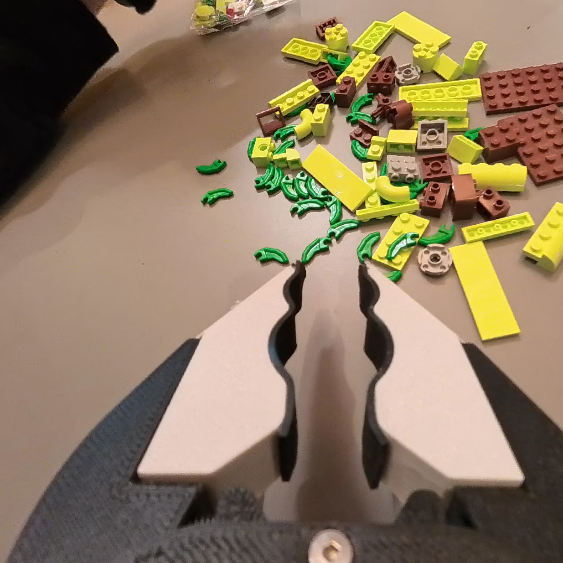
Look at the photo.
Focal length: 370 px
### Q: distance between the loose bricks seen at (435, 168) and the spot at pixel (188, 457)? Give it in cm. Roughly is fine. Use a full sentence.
The direct distance between the loose bricks seen at (435, 168) and the spot at pixel (188, 457) works out to 19 cm.

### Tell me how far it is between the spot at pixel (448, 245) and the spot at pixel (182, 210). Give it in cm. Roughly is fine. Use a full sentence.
The distance from the spot at pixel (448, 245) to the spot at pixel (182, 210) is 16 cm.

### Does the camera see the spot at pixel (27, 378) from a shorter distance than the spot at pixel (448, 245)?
no

